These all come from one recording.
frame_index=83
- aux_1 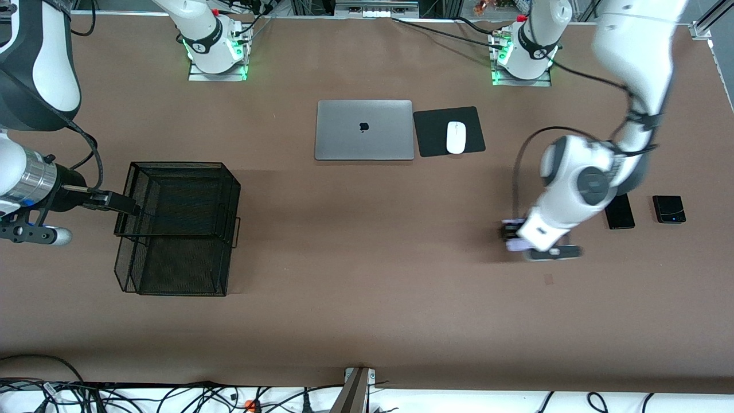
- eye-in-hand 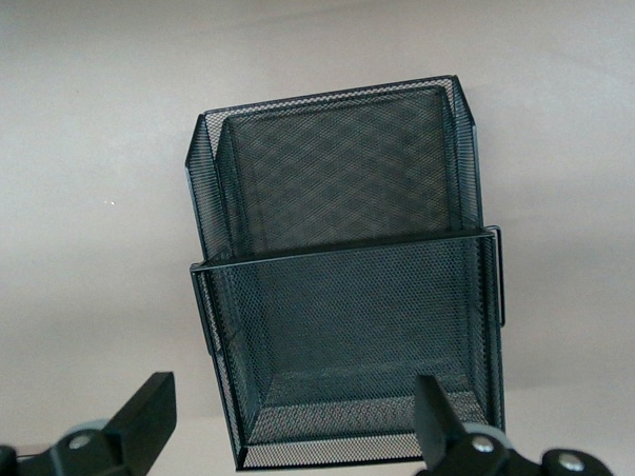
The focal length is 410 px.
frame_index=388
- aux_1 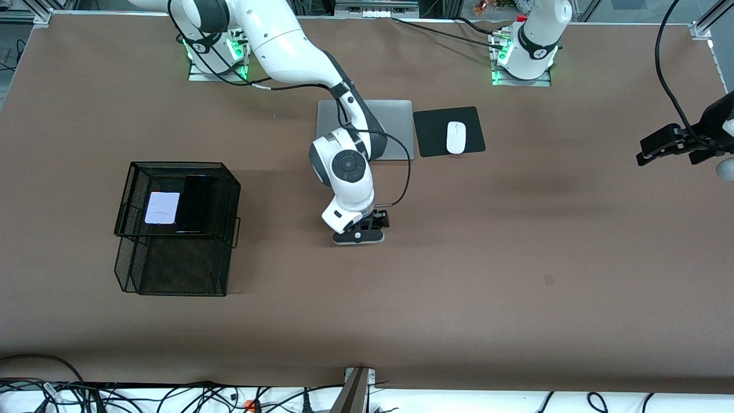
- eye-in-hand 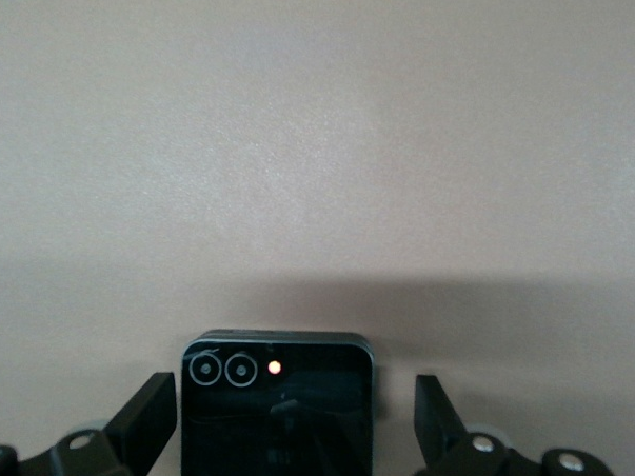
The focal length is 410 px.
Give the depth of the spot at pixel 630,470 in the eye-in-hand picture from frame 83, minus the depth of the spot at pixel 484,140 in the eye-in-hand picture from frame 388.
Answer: 33.9 centimeters
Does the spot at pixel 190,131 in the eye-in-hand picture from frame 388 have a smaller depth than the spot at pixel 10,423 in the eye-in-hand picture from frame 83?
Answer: Yes
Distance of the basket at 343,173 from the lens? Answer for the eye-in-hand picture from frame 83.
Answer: 45.8 centimeters
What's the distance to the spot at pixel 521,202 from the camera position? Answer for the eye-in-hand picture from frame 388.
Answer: 15.7 centimeters
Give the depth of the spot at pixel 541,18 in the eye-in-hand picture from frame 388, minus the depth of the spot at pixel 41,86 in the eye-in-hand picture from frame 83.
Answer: -31.9 centimeters
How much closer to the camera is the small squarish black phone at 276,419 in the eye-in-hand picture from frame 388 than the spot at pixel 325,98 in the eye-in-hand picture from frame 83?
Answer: 29.1 centimeters
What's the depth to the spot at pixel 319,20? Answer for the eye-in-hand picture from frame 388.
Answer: 16.4 centimeters
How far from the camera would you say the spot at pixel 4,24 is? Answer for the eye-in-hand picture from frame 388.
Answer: 17.6 centimeters
